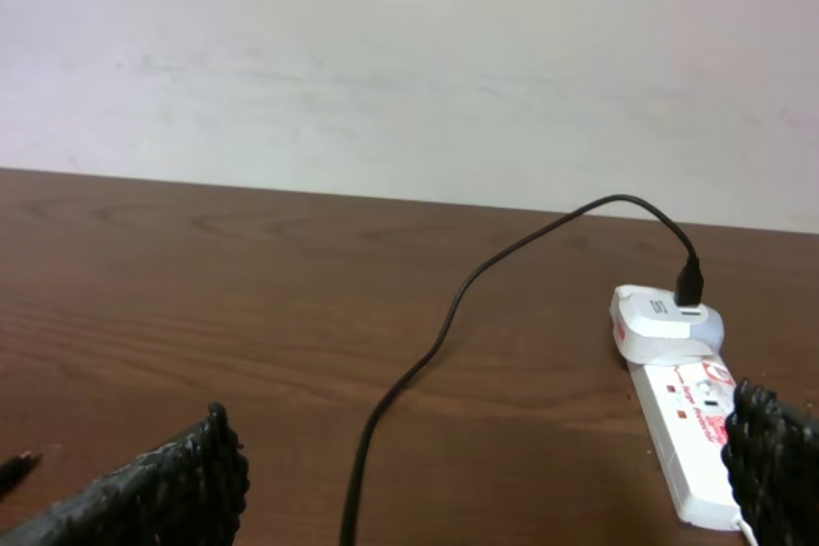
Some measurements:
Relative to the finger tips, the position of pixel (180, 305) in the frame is higher.
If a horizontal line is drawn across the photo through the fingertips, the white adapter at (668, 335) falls above it.
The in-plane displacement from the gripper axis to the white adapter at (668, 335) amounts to 12.9 cm right and 10.3 cm down.
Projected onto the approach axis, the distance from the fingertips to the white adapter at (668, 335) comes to 20.7 cm.
